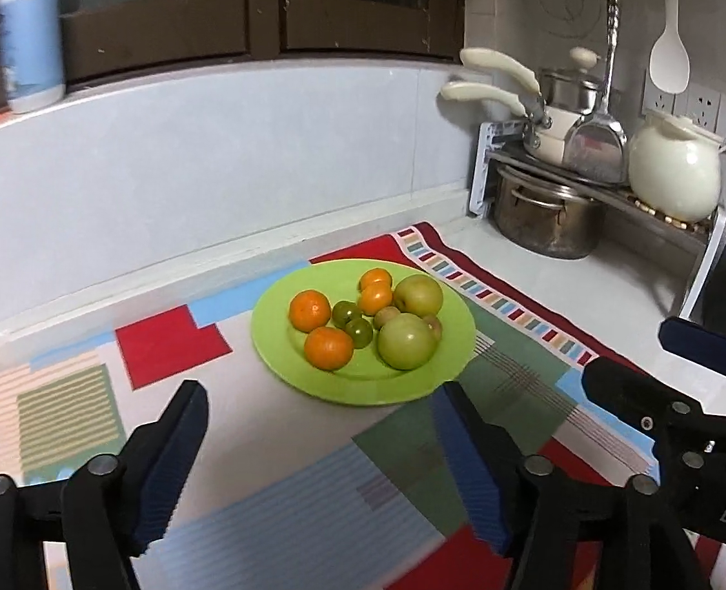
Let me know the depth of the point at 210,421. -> Estimated at 295 mm.
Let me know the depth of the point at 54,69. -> Estimated at 227 mm.
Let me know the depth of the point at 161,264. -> Estimated at 381 mm.
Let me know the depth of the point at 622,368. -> Estimated at 125 mm.
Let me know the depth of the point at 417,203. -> Estimated at 580 mm.
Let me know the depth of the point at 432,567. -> Estimated at 209 mm.
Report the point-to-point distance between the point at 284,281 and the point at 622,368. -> Best guess: 364 mm.
